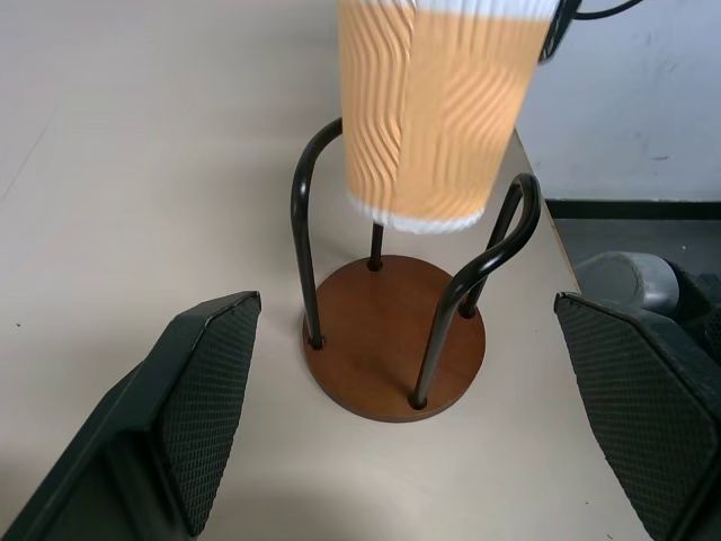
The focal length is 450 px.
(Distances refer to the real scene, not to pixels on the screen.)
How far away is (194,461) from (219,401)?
0.012 m

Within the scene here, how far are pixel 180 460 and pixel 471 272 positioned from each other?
4.34 inches

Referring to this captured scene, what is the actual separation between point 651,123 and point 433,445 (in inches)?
40.05

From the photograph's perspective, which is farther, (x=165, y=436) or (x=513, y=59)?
(x=513, y=59)

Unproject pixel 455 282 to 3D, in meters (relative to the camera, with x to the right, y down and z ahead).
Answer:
(0.033, 0.004, 0.155)

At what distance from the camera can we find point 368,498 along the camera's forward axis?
0.710ft

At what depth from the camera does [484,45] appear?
0.119 m

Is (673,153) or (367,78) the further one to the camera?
(673,153)

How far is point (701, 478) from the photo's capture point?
0.197ft

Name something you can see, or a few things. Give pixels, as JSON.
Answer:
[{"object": "wire cup holder", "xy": [394, 339]}]

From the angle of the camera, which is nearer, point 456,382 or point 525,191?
point 525,191

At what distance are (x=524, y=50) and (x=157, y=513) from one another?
137 mm

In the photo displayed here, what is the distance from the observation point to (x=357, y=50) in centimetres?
13.1

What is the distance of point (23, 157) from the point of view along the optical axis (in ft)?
1.158

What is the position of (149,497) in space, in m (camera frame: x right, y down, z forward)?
(-0.029, 0.032, 0.061)

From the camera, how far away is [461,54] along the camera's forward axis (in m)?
0.120

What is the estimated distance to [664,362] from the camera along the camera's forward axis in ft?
0.220

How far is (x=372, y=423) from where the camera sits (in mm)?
238
